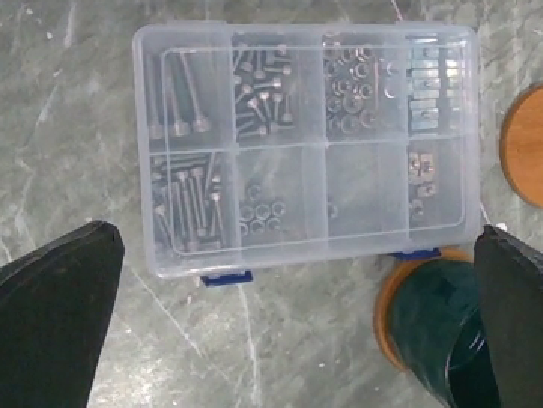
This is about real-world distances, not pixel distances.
> Could you work out the distance between point [506, 274] and point [482, 155]? Round it.
34 cm
> From this vantage point, how far off is point [515, 136]? Round it.
44 cm
> Please report the distance between the lens and point [506, 274]. Round it.
12 cm
> Along the viewing direction, how far away is point [247, 307]? Round it.
41 cm
> Which has the lower depth value, point [175, 48] or point [482, 155]?
Point [175, 48]
> Tell me the distance from the viewpoint to point [167, 103]. Round it.
35 cm
